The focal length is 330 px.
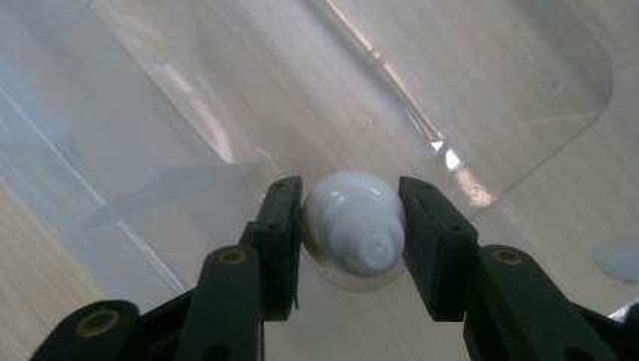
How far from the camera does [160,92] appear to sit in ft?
0.562

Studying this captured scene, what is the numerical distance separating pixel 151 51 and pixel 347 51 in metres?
0.102

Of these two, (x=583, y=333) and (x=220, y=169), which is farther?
(x=220, y=169)

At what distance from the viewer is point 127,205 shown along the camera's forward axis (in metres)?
0.179

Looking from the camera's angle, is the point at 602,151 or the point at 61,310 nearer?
the point at 602,151

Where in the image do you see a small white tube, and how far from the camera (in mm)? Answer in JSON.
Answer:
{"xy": [354, 232], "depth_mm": 78}

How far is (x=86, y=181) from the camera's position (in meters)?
0.179

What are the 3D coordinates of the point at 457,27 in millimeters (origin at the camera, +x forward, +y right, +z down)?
(159, 68, -75)

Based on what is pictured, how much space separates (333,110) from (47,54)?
15.5cm

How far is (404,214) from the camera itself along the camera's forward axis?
0.308 ft

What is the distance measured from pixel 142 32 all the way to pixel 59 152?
0.264 feet

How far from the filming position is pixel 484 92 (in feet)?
0.532

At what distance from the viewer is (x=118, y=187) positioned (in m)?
0.178

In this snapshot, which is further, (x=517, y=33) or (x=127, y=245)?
(x=127, y=245)

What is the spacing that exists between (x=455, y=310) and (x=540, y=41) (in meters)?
0.148

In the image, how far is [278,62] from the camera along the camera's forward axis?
0.166m

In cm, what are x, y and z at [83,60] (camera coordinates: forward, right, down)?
(17.1, -12.4, -6.4)

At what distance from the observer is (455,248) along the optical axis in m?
0.073
